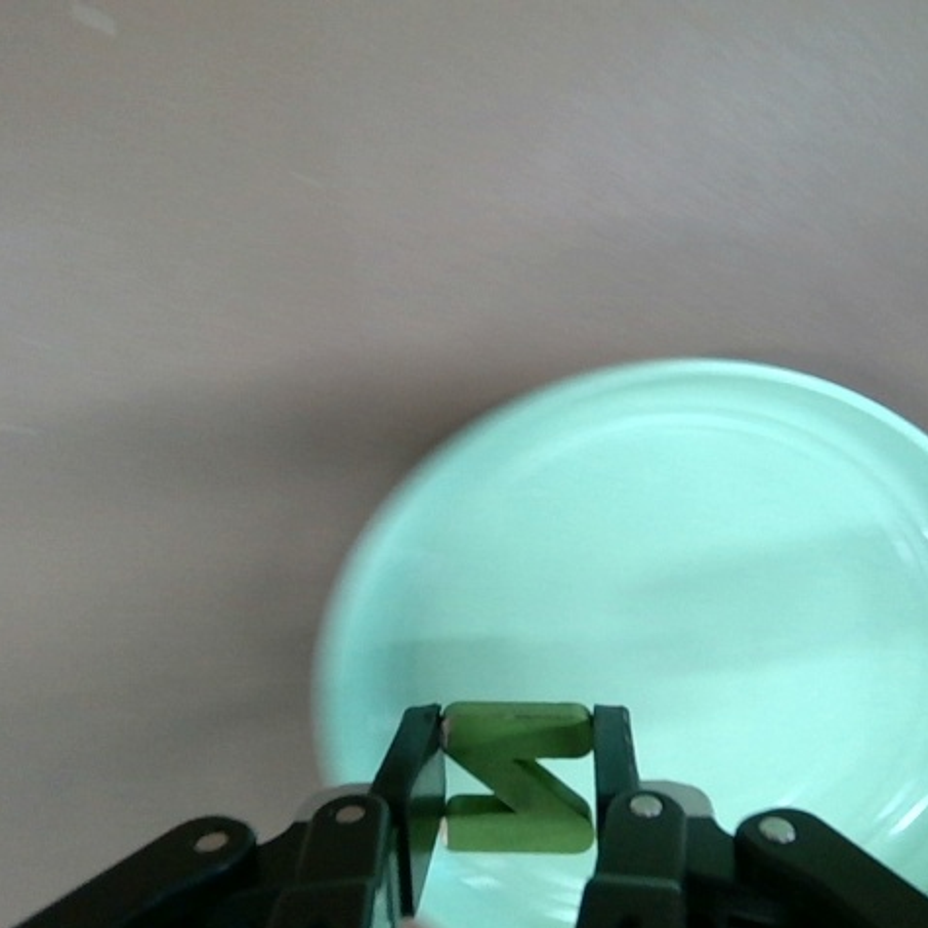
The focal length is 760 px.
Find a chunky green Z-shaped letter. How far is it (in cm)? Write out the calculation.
Position in the image: (528, 815)
Edges: (517, 703), (520, 849)
Size in the image = sqrt((520 - 517)^2 + (849 - 703)^2) = 146 px
Real size: about 2.7 cm
Depth = focal length * real size / size in the image = 760 * 2.7 / 146 = 14.1 cm
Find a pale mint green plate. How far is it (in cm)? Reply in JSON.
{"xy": [723, 548], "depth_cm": 21.8}
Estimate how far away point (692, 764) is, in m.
0.234
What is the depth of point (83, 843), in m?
0.241
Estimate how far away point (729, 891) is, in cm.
10.4
